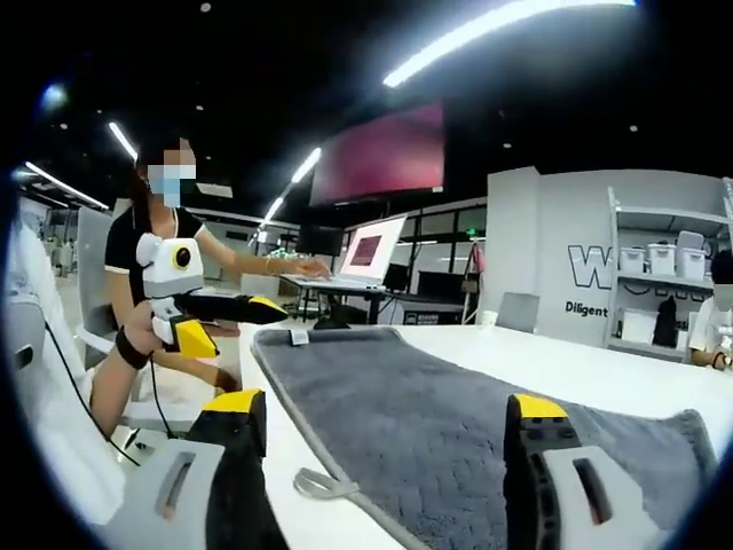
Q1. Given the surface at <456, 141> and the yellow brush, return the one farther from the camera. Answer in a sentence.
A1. This photo doesn't show any yellow brush.

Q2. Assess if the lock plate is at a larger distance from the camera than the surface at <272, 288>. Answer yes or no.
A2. I don't see any lock plate in this image.

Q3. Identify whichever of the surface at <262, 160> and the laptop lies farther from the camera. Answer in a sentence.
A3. The surface at <262, 160> is further.

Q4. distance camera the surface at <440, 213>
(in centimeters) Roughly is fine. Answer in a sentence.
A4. That's 436 centimetres.

